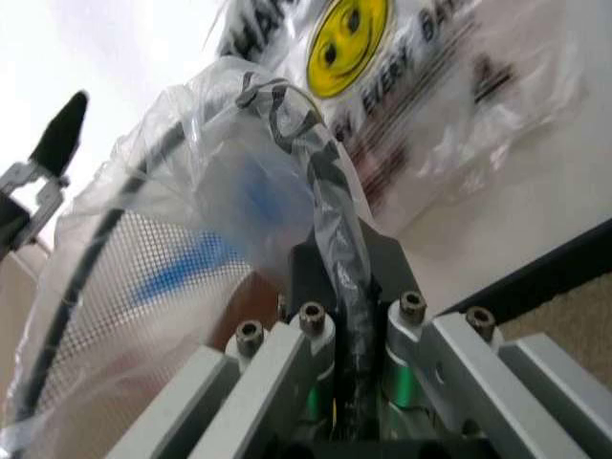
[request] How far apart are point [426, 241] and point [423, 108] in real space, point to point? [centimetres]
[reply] ~14.4 centimetres
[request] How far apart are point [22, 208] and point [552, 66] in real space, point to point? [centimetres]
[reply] ~45.3 centimetres
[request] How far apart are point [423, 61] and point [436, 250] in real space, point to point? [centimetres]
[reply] ~19.5 centimetres
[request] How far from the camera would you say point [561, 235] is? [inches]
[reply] ~15.2 inches
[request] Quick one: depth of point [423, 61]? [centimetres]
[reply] ~32.8 centimetres
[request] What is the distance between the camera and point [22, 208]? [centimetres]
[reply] ~25.3 centimetres
